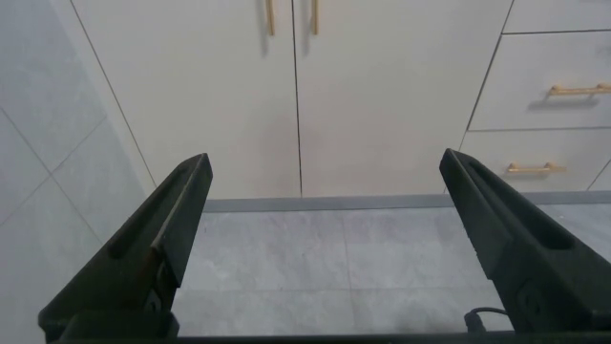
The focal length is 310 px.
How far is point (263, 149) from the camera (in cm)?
76.4
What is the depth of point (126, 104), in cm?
67.5
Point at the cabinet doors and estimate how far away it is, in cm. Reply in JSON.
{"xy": [285, 86], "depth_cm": 65.4}
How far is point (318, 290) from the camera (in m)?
0.78
